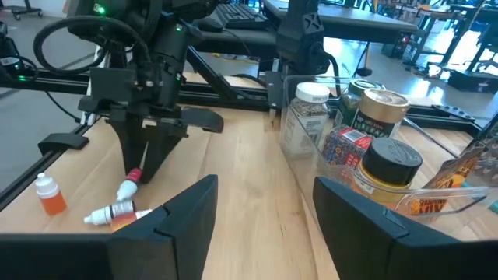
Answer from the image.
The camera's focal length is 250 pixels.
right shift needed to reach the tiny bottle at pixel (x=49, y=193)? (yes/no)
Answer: no
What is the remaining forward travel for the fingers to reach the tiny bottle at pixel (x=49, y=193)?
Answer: 0.126 m
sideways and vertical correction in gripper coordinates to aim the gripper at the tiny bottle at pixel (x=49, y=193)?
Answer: left by 0.215 m, down by 0.085 m
